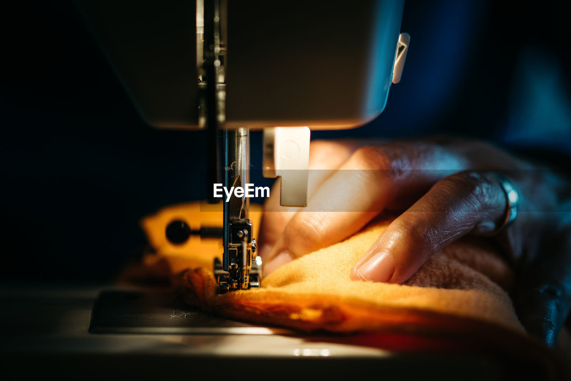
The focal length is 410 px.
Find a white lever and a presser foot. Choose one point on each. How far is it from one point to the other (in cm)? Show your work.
White lever: at (287, 162), depth ≈ 14.1 cm
Presser foot: at (234, 282), depth ≈ 14.1 cm
Gap across the image ≈ 4.5 cm
Depth gap = 14.1 - 14.1 = 0.0 cm
Straight-line distance = √(gap across the image² + depth gap²) = √(4.5² + 0.0²) = 4.5 cm
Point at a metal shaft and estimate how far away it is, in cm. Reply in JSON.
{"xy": [235, 179], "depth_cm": 13.8}
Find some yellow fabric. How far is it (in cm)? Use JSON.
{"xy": [333, 286], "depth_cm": 12.8}
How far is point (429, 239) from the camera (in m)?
0.14
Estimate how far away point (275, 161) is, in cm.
14.3
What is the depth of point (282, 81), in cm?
12.0
